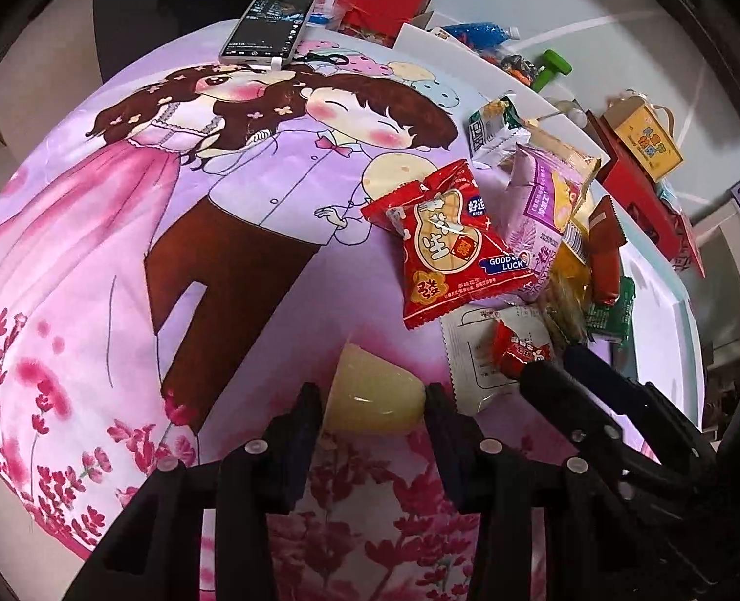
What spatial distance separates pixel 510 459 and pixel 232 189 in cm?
18.9

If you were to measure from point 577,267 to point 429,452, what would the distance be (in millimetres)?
179

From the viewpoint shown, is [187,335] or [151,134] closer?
[187,335]

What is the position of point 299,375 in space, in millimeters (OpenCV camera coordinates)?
(-33, 35, 135)

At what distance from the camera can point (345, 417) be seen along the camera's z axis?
93mm

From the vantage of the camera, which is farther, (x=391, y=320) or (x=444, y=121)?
(x=444, y=121)

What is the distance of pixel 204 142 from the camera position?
0.166m

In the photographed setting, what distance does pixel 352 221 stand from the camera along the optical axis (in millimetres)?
174

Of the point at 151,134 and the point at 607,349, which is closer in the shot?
the point at 151,134

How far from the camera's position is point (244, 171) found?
16.7 centimetres

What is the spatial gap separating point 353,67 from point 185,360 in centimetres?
32.0

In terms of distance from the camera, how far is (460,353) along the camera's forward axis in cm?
15.9

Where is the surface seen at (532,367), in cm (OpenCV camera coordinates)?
(7.1, 2.8, 11.5)

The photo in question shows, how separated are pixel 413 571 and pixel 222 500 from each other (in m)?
0.121

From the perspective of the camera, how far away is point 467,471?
69 mm

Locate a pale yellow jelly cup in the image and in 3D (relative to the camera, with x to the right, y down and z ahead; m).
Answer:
(376, 398), at (0.002, 0.032, 0.094)

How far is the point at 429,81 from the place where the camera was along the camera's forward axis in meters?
0.284

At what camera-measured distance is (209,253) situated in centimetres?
14.2

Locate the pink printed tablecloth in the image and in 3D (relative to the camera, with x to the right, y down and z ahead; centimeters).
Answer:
[225,252], at (-7.6, -2.6, 14.5)
